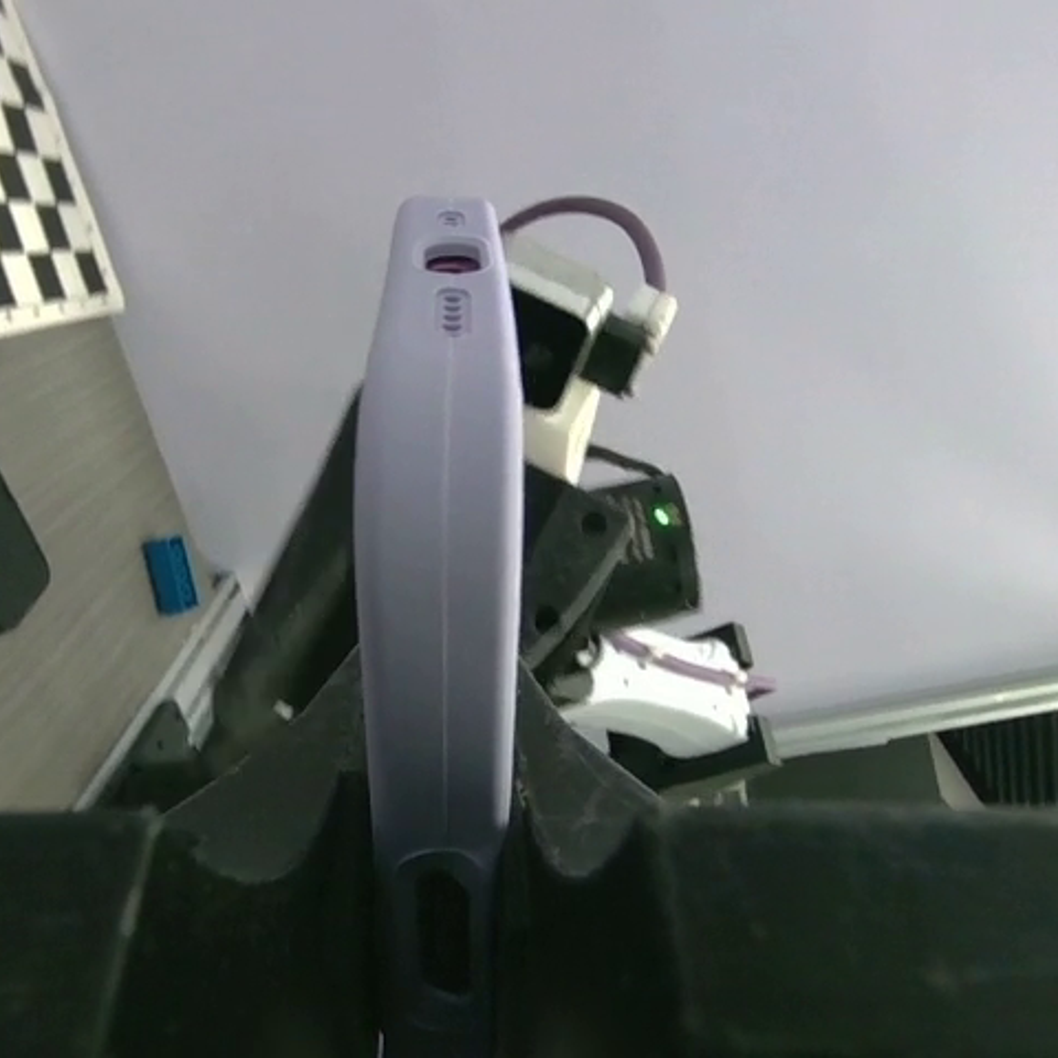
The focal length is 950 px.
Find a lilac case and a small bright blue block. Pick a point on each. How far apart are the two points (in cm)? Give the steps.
Lilac case: at (437, 417), depth ≈ 7.6 cm
Small bright blue block: at (164, 552), depth ≈ 78.8 cm
Offset in the image plane ≈ 23.6 cm
Depth offset = 78.8 - 7.6 = 71.2 cm
Distance = sqrt(offset in the image plane^2 + depth offset^2) = sqrt(23.6^2 + 71.2^2) = 75.0 cm
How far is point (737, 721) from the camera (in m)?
0.560
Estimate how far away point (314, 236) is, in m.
0.822
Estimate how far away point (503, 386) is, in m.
0.080
